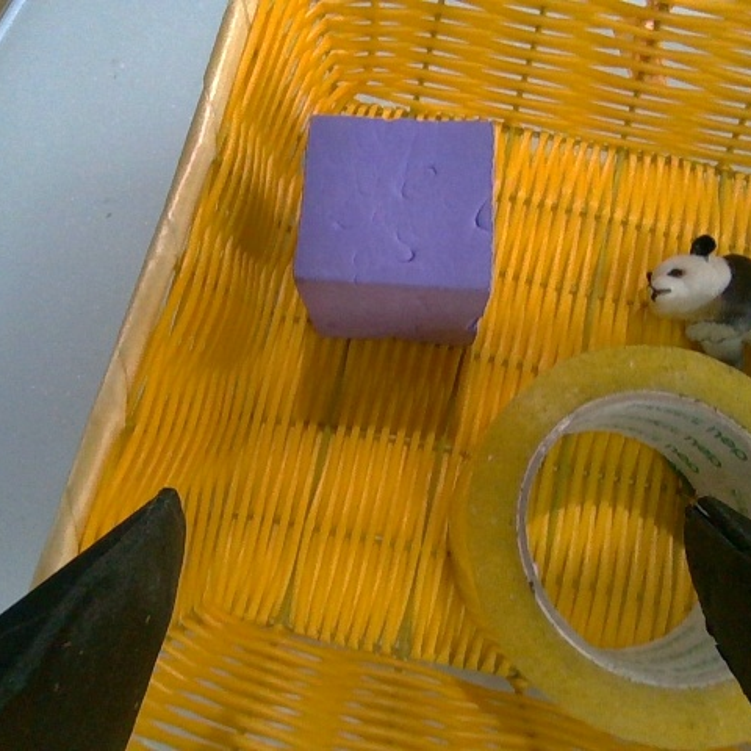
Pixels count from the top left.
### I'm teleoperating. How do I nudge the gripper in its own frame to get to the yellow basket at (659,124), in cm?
Move 10.8 cm to the right, 3.5 cm up and 19.3 cm forward.

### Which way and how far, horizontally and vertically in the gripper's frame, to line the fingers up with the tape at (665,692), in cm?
The sideways and vertical offset from the gripper's axis to the tape at (665,692) is 6.8 cm to the right and 8.2 cm down.

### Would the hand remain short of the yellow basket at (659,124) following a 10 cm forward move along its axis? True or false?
true

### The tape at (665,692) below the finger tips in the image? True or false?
True.

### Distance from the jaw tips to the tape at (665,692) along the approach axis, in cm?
Roughly 2.3 cm ahead of the tips.

